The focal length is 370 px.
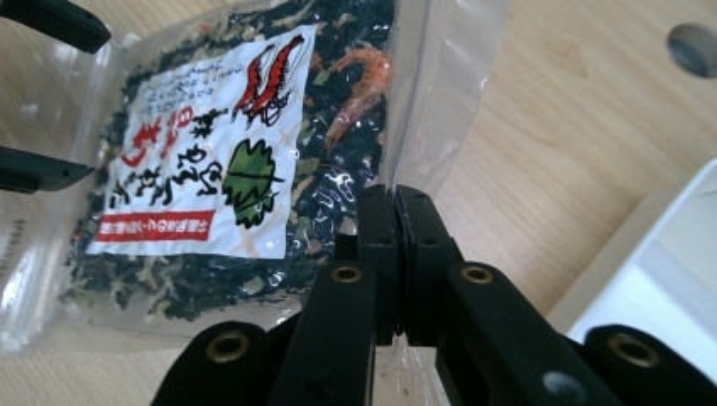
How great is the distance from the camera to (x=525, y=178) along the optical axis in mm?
231

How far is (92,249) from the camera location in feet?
0.64

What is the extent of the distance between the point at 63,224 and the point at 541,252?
275 mm

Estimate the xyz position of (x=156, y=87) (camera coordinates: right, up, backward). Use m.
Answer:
(-0.118, 0.068, -0.214)

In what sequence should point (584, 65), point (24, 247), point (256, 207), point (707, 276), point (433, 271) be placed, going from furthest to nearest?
point (584, 65) → point (707, 276) → point (24, 247) → point (256, 207) → point (433, 271)

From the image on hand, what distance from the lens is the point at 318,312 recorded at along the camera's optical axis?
62 millimetres

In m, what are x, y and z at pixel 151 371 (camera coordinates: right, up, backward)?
(-0.105, -0.085, -0.185)

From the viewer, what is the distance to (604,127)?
24.7 centimetres

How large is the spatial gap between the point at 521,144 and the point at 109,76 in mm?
265

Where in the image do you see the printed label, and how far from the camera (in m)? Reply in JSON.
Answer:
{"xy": [229, 170], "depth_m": 0.183}

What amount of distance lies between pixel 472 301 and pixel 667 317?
8.78 inches

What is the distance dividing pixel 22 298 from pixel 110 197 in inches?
2.60

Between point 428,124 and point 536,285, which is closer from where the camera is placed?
point 536,285

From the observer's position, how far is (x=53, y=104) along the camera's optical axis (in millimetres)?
220

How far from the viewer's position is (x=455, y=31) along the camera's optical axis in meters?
0.25

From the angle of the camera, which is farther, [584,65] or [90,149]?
[584,65]

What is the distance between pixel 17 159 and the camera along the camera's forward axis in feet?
0.49

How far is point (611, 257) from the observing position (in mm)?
195
